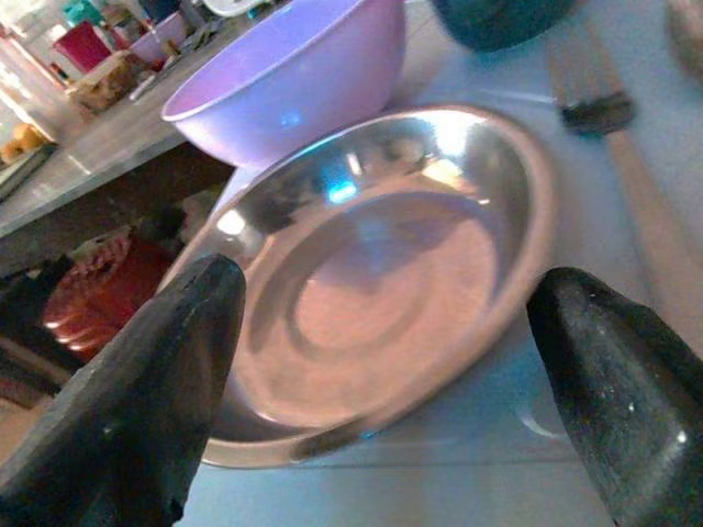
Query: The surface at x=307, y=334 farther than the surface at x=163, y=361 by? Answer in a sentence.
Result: The difference in camera distance, the surface at x=307, y=334 minus the surface at x=163, y=361, is 9.8 cm.
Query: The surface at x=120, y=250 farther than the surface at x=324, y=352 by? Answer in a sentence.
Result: The difference in camera distance, the surface at x=120, y=250 minus the surface at x=324, y=352, is 90.6 cm.
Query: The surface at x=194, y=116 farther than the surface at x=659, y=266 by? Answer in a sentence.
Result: The difference in camera distance, the surface at x=194, y=116 minus the surface at x=659, y=266, is 9.2 cm.
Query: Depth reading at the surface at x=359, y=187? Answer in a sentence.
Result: From where the picture was taken, the surface at x=359, y=187 is about 19.0 cm away.
